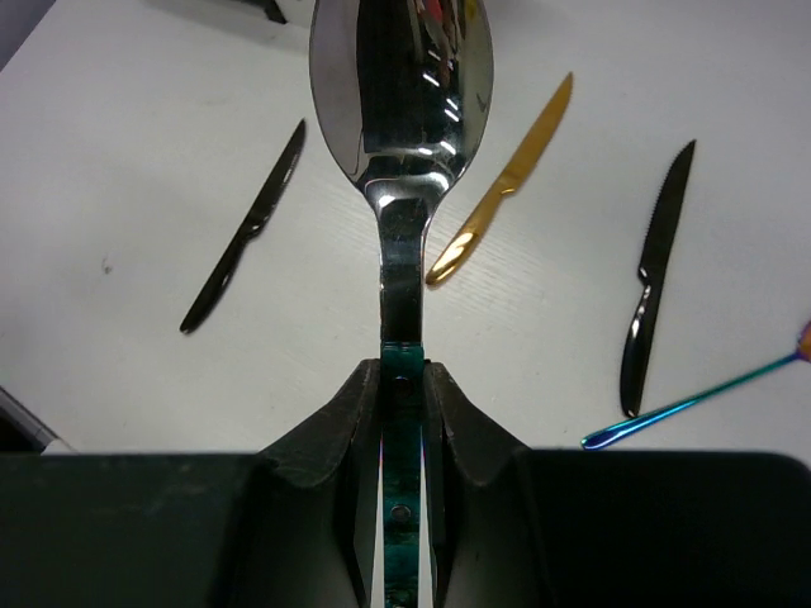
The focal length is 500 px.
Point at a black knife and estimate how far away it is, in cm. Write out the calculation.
Pixel: (262, 208)
Opposite edges: (189, 332), (305, 135)
Apparent span = sqrt((305 - 189)**2 + (332 - 135)**2) = 229 px
Physical span ~ 19.9 cm
Distance from the camera = focal length * physical span / apparent span = 500 * 19.9 / 229 = 43.4 cm
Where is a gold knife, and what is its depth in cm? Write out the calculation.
Pixel: (522, 164)
Opposite edges: (435, 285), (571, 92)
Apparent span = sqrt((571 - 435)**2 + (285 - 92)**2) = 236 px
Physical span ~ 19.6 cm
Distance from the camera = focal length * physical span / apparent span = 500 * 19.6 / 236 = 41.5 cm
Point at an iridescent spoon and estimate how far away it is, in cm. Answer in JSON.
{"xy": [615, 433], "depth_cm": 33.6}
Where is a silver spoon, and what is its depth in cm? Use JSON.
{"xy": [401, 69], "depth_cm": 11.2}
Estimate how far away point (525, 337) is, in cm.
36.5
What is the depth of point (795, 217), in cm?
34.9
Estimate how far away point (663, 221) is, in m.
0.364
